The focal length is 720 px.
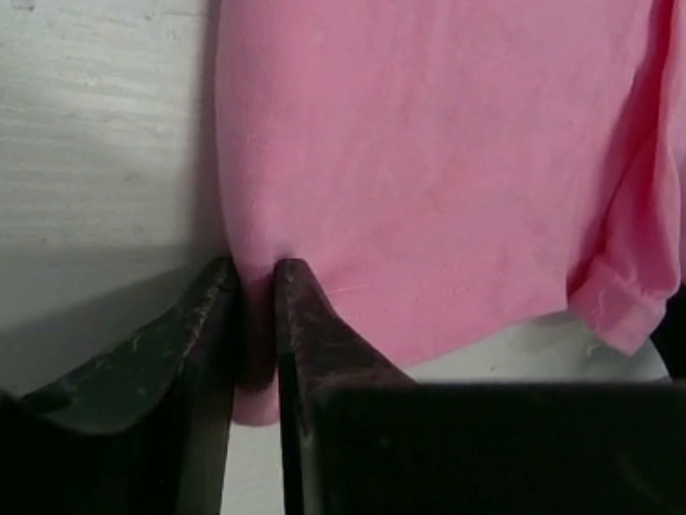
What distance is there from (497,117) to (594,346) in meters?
0.146

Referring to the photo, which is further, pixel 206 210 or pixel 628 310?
pixel 628 310

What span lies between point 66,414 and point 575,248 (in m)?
0.188

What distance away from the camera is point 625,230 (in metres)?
0.233

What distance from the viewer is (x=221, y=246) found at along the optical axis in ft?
0.481

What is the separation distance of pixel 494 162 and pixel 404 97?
0.140 ft

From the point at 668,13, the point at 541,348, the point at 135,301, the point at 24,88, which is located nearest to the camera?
the point at 24,88

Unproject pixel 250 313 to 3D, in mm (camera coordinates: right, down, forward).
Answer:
(-19, 12, 149)

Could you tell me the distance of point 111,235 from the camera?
12.8cm

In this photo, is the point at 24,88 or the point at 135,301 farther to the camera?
the point at 135,301

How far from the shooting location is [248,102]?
12.8 cm

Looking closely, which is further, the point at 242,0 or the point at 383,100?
the point at 383,100

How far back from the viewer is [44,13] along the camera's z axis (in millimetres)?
102

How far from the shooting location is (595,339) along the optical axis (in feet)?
0.964

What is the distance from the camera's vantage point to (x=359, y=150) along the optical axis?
15.1cm

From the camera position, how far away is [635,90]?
21.7cm

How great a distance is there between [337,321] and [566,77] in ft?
0.390

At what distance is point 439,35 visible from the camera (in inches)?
6.04

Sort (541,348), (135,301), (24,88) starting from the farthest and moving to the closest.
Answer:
(541,348), (135,301), (24,88)

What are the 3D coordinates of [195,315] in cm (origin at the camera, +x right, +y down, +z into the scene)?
(-2.2, 0.9, 10.8)

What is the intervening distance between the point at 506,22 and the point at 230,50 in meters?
0.075

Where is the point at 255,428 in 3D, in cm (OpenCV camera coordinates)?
(-2.2, 4.2, 17.9)
